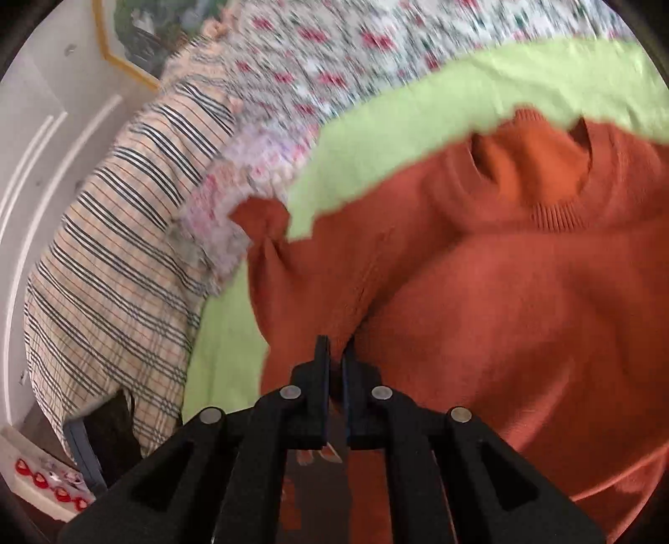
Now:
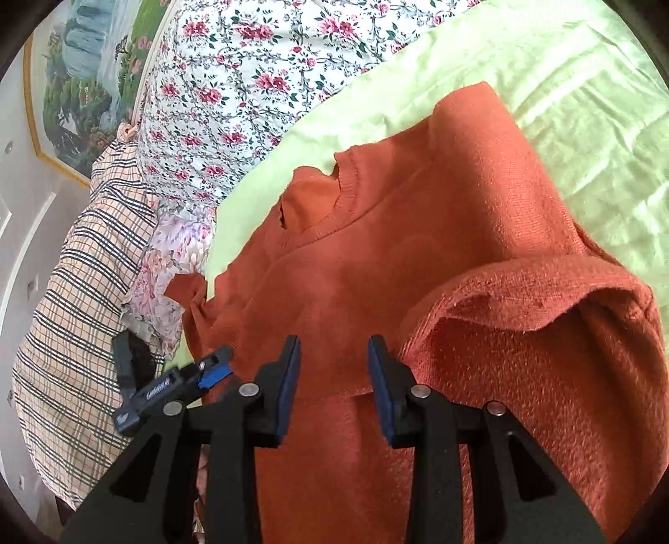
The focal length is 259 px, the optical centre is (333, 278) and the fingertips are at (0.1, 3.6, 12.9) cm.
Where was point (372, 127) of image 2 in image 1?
[610, 109]
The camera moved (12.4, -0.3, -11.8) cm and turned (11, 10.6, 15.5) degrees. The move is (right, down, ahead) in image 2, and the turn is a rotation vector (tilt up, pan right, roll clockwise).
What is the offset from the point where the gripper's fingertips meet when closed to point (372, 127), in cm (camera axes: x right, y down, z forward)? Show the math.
Same point in image 1: (610, 109)
Lens distortion: too large to triangulate
Depth by eye ≈ 26.5 cm
Right of the camera ≈ 4.5 cm
Down from the camera ≈ -17.7 cm
Offset = (right, down, depth) - fingertips = (4.5, -17.7, 26.5) - (0.1, 3.6, 12.9) = (4.4, -21.3, 13.6) cm
Would the fingertips close on that exact spot? no
